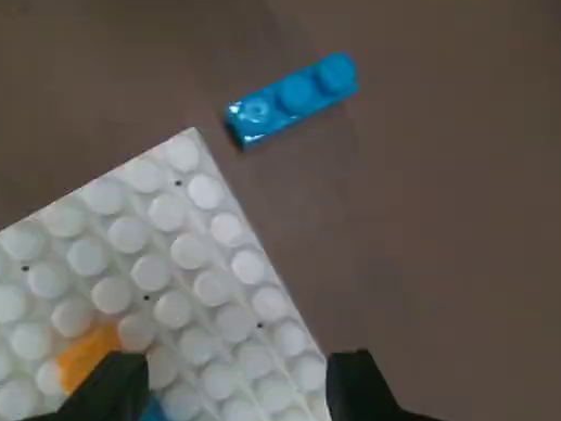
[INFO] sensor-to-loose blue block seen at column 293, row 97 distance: 289 millimeters
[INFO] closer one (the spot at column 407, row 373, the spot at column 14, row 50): the spot at column 14, row 50
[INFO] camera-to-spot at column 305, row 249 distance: 348 millimeters
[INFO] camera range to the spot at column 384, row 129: 357 millimeters
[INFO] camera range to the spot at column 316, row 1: 344 millimeters
